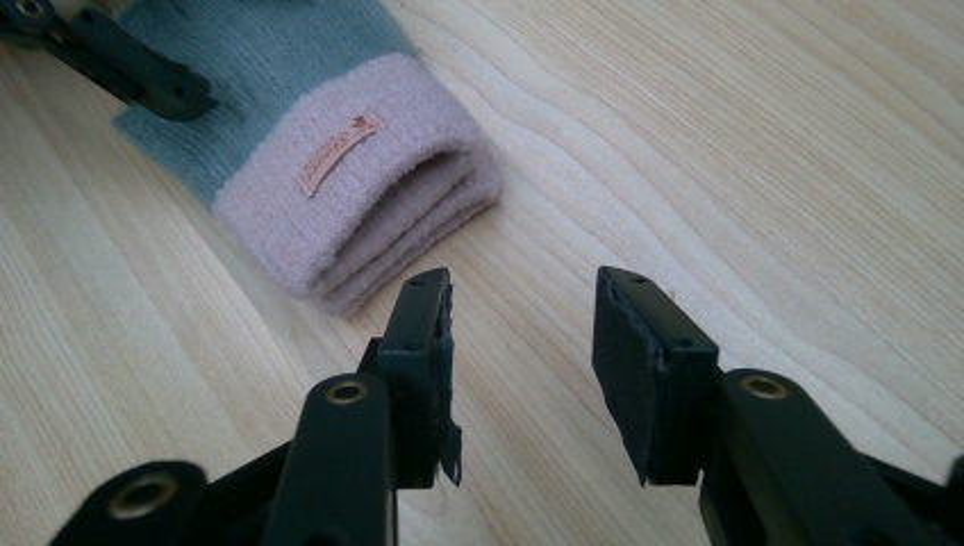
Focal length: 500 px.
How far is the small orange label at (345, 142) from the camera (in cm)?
15.0
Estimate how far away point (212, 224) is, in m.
0.19
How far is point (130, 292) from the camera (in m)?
0.18
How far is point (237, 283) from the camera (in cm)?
18.0
